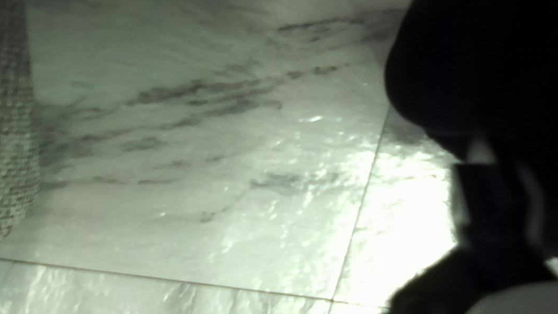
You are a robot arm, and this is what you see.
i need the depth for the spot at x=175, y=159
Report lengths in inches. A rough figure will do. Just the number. 6
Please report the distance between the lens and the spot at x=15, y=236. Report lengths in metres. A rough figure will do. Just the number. 0.17
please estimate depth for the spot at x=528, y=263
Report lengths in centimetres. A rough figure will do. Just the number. 9
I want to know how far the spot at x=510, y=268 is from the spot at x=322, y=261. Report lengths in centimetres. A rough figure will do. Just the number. 9
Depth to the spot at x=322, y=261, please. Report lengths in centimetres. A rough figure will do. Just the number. 18
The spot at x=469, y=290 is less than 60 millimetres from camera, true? No
